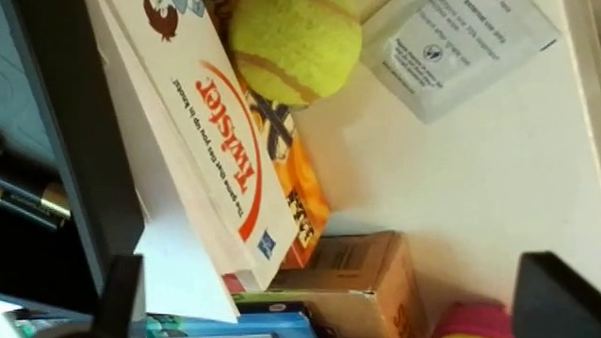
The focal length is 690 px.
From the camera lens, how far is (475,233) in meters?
0.402

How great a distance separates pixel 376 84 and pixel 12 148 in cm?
18.4

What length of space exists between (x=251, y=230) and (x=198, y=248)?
36 mm

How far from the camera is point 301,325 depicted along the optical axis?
1.327ft

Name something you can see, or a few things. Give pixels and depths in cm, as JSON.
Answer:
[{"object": "white packet", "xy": [455, 29], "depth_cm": 33.7}, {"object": "Twister box", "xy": [190, 114], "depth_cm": 29.8}, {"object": "yellow-green tennis ball", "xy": [296, 40], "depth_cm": 30.4}, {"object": "black tray", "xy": [72, 94], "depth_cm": 23.1}]

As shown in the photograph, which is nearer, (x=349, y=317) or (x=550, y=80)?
(x=550, y=80)

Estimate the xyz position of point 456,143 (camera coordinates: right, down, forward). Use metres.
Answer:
(0.079, -0.013, 0.374)

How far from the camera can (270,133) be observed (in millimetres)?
372

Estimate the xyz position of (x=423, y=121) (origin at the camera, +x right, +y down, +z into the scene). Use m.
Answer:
(0.062, -0.024, 0.372)

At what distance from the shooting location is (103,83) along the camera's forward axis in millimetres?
260

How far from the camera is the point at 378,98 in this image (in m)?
0.372

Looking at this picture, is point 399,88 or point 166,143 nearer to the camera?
point 166,143

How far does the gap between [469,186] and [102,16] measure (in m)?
0.222

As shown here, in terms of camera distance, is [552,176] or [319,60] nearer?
[319,60]

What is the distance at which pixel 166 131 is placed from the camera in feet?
0.925

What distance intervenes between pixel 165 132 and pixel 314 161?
0.145 metres

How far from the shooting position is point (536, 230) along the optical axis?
1.278ft

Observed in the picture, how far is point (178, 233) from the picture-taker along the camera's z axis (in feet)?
0.984
